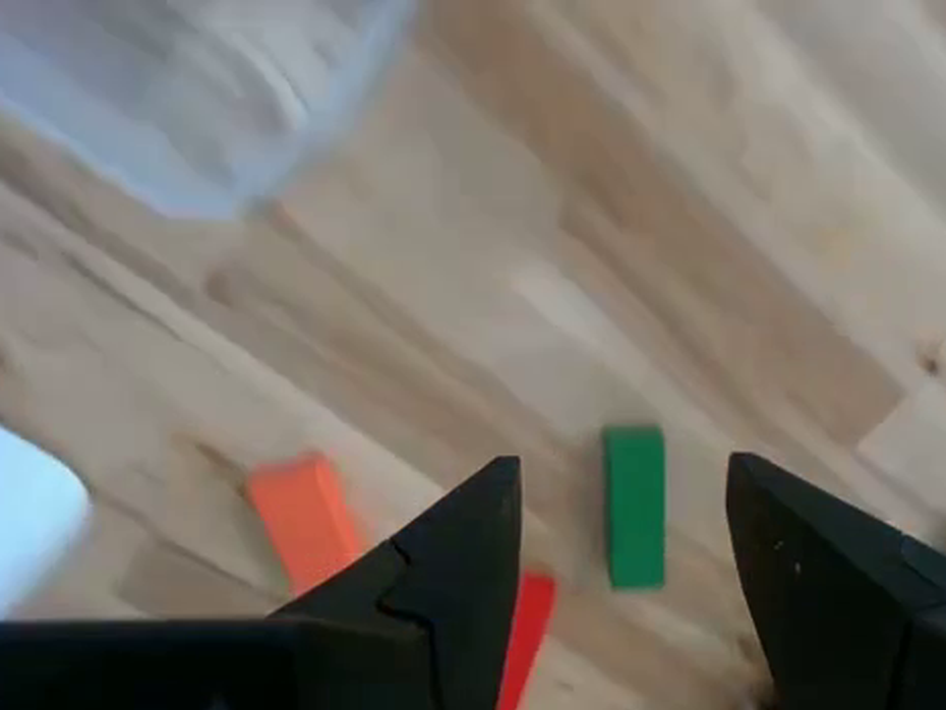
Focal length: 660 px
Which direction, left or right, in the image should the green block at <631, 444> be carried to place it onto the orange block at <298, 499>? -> left
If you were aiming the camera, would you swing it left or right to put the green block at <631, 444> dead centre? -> right
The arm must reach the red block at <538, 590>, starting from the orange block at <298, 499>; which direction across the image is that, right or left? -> right
